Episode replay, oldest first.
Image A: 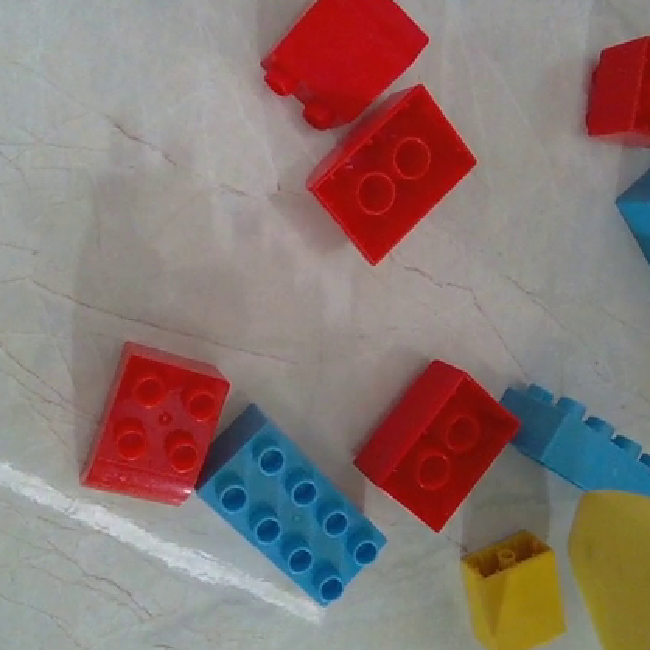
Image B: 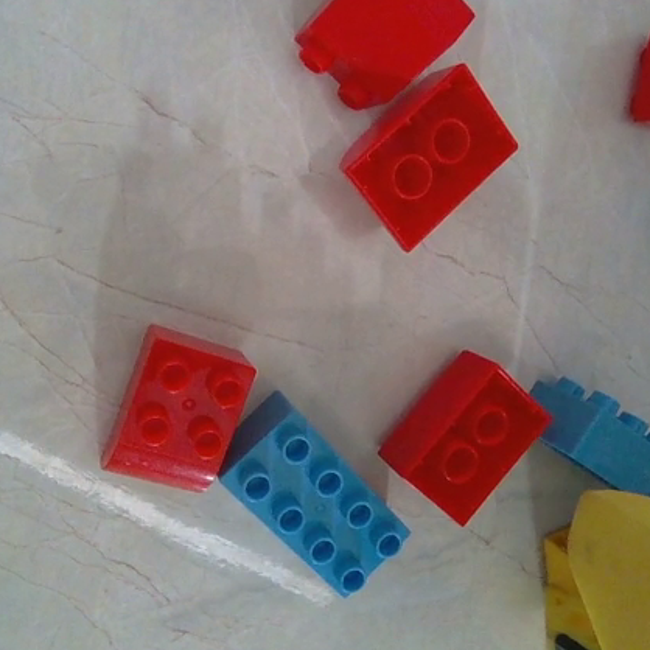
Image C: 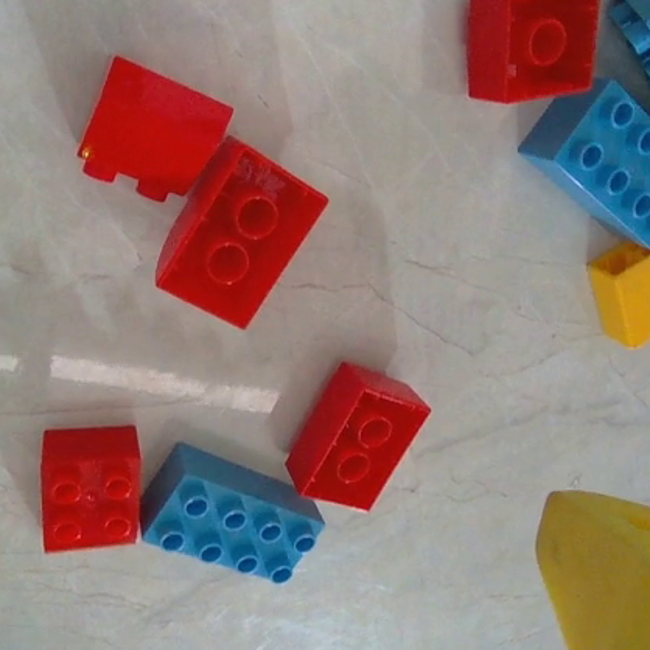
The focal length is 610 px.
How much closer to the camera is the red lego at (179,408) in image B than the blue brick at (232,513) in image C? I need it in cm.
4.0
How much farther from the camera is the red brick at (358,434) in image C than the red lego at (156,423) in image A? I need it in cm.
3.9
